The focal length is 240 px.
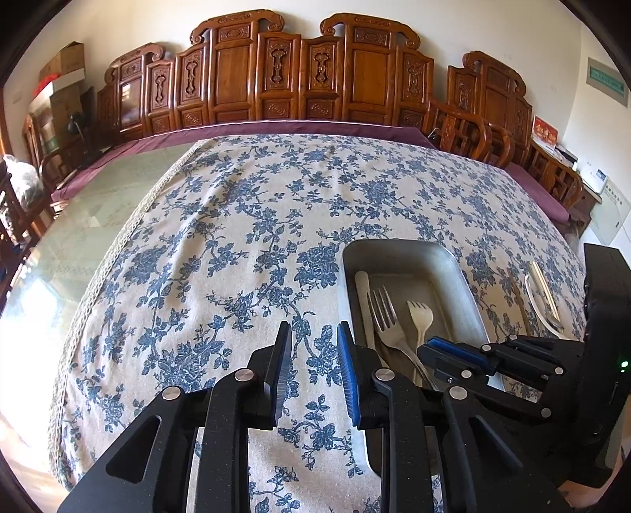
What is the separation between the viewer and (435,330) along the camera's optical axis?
227 mm

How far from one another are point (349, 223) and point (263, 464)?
0.30 metres

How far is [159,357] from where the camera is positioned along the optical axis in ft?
0.63

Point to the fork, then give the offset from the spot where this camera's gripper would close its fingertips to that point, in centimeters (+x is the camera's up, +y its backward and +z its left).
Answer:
(385, 316), offset (-1.2, -9.6, -6.8)

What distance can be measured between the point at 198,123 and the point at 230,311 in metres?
1.31

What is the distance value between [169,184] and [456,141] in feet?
3.45

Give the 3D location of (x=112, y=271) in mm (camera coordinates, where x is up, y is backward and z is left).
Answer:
(-4, -258, 291)

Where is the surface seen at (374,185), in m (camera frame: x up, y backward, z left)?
(0.150, -0.411, -0.107)

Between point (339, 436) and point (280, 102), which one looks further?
point (280, 102)

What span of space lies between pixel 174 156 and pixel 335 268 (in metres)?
0.53

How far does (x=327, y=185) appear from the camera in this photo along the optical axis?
40.1 centimetres

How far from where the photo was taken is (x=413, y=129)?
1.04 meters

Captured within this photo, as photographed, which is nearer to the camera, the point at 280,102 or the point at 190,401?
the point at 190,401

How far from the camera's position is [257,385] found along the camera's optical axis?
0.258 feet

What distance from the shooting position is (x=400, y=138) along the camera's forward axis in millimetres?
940

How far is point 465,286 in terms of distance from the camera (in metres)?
0.20

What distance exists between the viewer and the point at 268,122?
40.09 inches

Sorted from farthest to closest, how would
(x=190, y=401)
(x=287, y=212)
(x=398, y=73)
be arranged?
(x=398, y=73), (x=287, y=212), (x=190, y=401)
